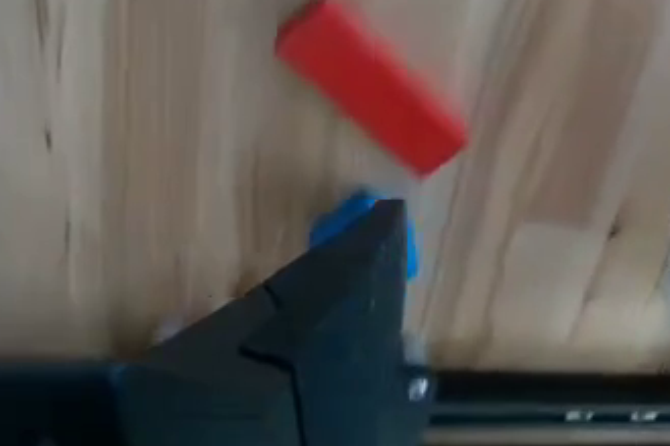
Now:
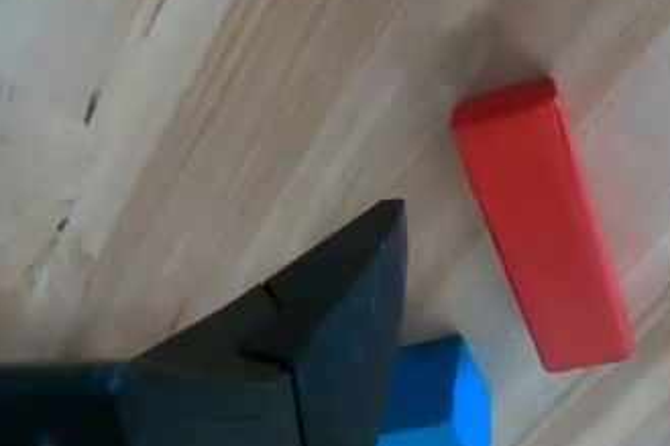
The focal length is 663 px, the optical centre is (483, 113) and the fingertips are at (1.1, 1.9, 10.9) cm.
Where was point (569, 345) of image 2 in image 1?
[423, 152]
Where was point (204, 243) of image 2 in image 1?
[167, 200]
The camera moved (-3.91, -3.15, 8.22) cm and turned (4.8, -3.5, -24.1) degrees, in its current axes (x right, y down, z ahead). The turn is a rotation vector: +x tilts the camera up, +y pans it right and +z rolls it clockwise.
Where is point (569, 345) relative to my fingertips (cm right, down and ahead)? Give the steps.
In image 1: (423, 152)
Lens distortion: small
Corrected for the turn = (423, 152) rotated by (-4.8, 3.5, 24.1) degrees = (440, 187)
Disparity in y = 187 − 345 = -158 px
Pixels from centre = 187 − 113 = 74 px
Depth = (focal length × move down − pixels from centre × move ahead) / disparity = (663 × (-3.15) − 74 × 8.22) / (-158) = (-2088.45 − 608.28) / (-158) = -2696.73 / (-158) = 17.1 cm
Right of the camera = (x − centre x) × depth / focal length = (569 − 483) × 17.1 / 663 = 2.2 cm
Down from the camera = (y − centre y) × depth / focal length = (345 − 113) × 17.1 / 663 = 6.0 cm
From the fingertips = (right, down, depth) − fingertips = (2.2, 6.0, 17.1) − (1.1, 1.9, 10.9) = (1.1, 4.1, 6.2) cm
Between the fingers? no
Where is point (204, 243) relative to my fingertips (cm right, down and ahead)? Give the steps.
In image 1: (167, 200)
Lens distortion: small
Corrected for the turn = (167, 200) rotated by (-4.8, 3.5, 24.1) degrees = (194, 126)
Disparity in y = 126 − 243 = -117 px
Pixels from centre = 126 − 113 = 13 px
Depth = (focal length × move down − pixels from centre × move ahead) / disparity = (663 × (-3.15) − 13 × 8.22) / (-117) = (-2088.45 − 106.86) / (-117) = -2195.31 / (-117) = 18.8 cm
Right of the camera = (x − centre x) × depth / focal length = (204 − 483) × 18.8 / 663 = -7.9 cm
Down from the camera = (y − centre y) × depth / focal length = (243 − 113) × 18.8 / 663 = 3.7 cm
From the fingertips = (right, down, depth) − fingertips = (-7.9, 3.7, 18.8) − (1.1, 1.9, 10.9) = (-9.0, 1.8, 7.9) cm
Between the fingers? no
